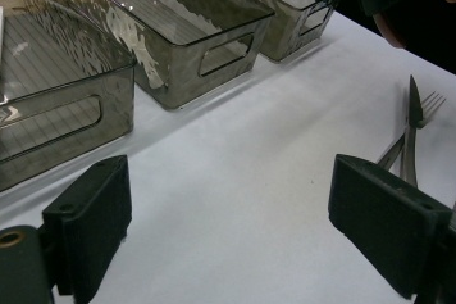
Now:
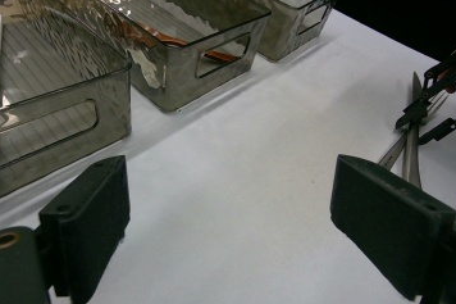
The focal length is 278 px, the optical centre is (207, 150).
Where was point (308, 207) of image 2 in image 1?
[307, 206]
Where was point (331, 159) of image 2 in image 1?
[330, 159]
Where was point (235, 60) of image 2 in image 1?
[237, 60]
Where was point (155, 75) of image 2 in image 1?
[158, 72]
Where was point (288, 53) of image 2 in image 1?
[290, 53]
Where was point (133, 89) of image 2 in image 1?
[137, 86]
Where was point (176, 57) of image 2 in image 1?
[179, 54]
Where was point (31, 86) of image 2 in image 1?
[33, 80]
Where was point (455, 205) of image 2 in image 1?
[450, 208]
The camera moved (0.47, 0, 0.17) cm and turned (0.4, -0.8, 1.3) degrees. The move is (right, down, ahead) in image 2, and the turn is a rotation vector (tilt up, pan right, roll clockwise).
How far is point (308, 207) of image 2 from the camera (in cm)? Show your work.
Same point in image 1: (307, 206)
Lens distortion: small
With the camera's turn undone = (307, 206) rotated by (-0.4, 0.8, -1.3) degrees = (313, 206)
Parallax in x = 313 − 308 = 5 px, too small to triangulate
Estimated depth ≈ 24.6 cm
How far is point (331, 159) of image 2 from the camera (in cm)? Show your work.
Same point in image 1: (330, 159)
Lens distortion: small
With the camera's turn undone = (330, 159) rotated by (-0.4, 0.8, -1.3) degrees = (335, 158)
Parallax in x = 335 − 331 = 4 px, too small to triangulate
Estimated depth ≈ 28.8 cm
